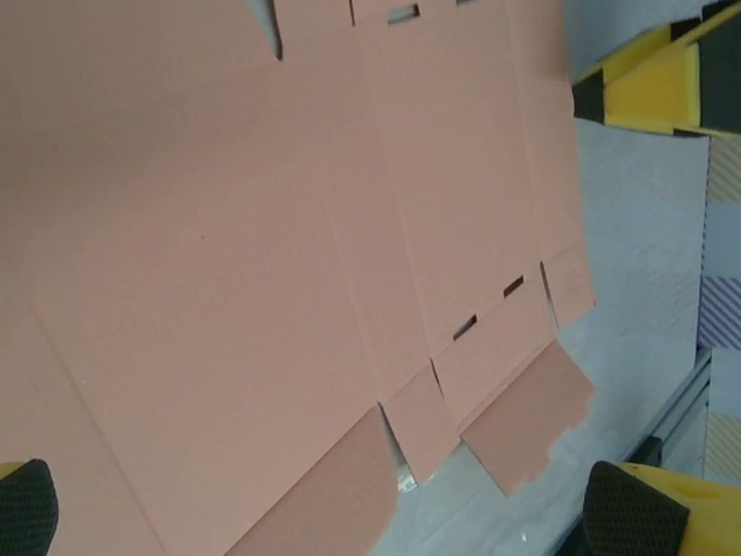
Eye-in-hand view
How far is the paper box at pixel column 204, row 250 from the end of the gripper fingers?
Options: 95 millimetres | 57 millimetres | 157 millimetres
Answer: 95 millimetres
